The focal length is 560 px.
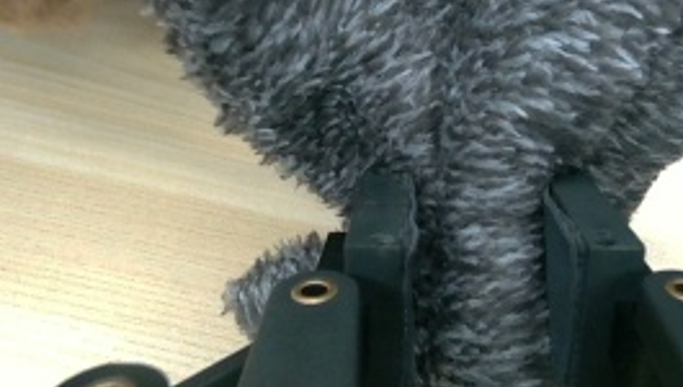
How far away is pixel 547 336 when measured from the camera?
8.8 centimetres

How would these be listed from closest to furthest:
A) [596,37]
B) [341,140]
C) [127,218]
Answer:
[596,37], [341,140], [127,218]

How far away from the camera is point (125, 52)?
8.70 inches

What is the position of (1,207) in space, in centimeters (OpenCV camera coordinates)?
(-11.0, 0.4, 19.9)

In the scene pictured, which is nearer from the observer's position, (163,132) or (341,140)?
(341,140)

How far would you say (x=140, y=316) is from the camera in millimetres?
181

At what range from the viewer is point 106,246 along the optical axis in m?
0.19

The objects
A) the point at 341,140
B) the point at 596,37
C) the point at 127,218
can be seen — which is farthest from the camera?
the point at 127,218

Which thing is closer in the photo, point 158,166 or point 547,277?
point 547,277

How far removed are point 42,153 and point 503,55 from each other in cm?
17.8

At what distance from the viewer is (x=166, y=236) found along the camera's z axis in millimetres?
190

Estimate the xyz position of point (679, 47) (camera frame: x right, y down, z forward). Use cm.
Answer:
(5.3, -2.3, 8.0)

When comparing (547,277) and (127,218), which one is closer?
(547,277)

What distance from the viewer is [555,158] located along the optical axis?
84 millimetres

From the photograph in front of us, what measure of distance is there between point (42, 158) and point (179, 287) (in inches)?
2.74

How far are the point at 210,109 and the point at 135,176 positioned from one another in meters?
0.03

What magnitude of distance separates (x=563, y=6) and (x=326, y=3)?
0.116 feet

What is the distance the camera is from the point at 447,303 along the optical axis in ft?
0.30

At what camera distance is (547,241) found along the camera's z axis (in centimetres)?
8.4

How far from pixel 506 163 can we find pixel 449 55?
0.02 m

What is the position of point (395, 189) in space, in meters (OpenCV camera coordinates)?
(0.009, -0.001, 0.090)

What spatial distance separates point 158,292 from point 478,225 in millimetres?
126

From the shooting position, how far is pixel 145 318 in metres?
0.18
